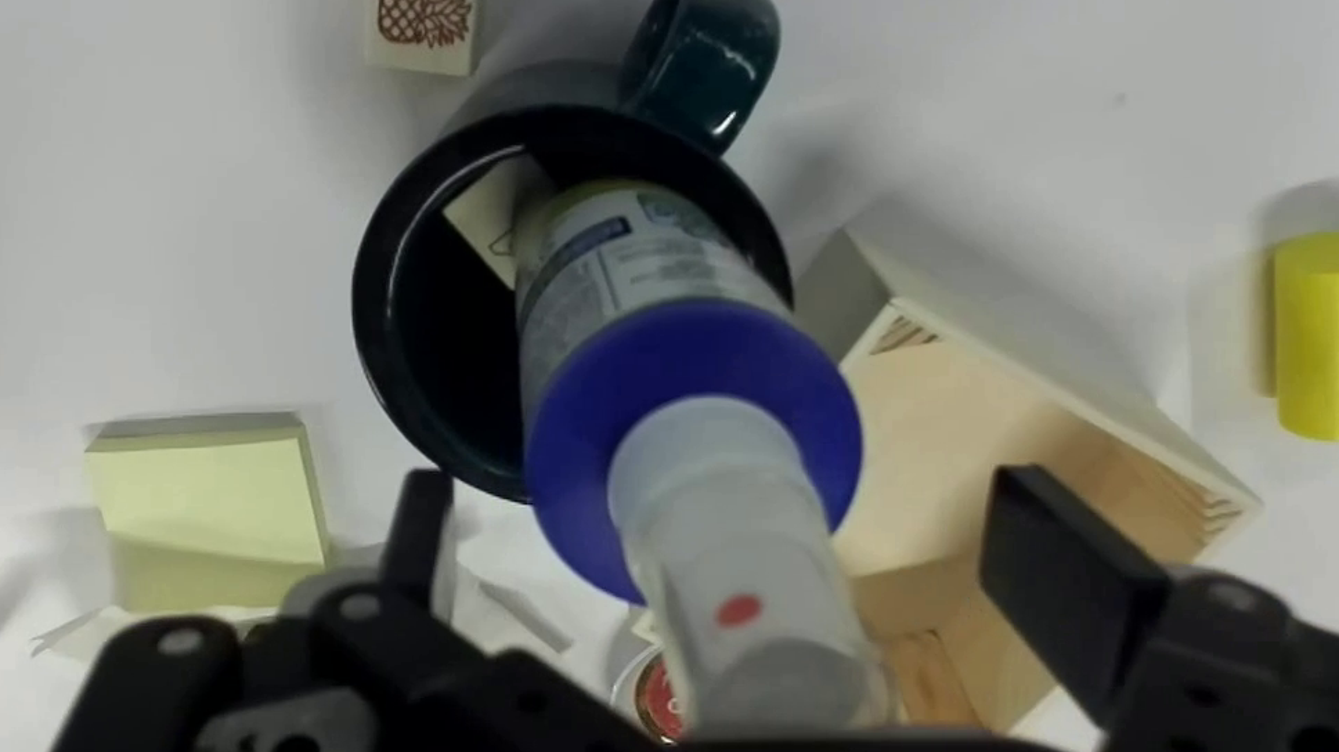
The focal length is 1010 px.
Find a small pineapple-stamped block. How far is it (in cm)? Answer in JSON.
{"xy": [423, 13], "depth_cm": 27.0}
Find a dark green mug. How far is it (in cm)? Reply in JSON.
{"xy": [430, 350], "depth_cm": 26.2}
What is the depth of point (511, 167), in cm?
26.1
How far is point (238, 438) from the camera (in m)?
0.358
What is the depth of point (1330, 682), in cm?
11.2
